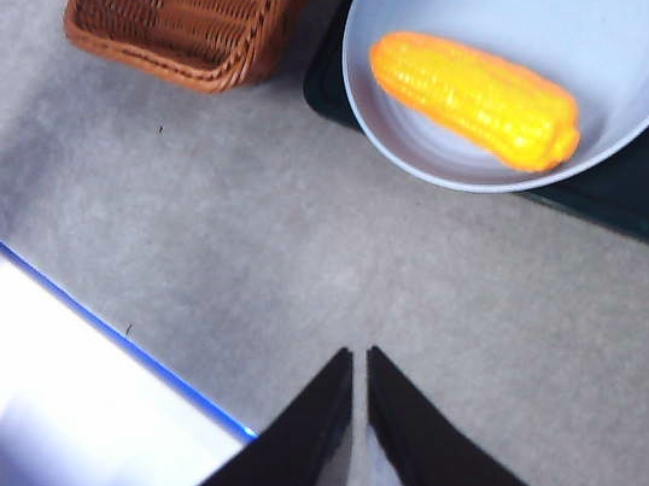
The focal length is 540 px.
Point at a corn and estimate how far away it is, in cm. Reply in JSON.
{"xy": [483, 95], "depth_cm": 28.3}
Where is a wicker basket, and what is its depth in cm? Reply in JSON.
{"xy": [200, 16], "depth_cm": 43.9}
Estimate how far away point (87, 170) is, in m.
0.466
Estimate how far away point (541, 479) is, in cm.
27.7
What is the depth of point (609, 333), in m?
0.279
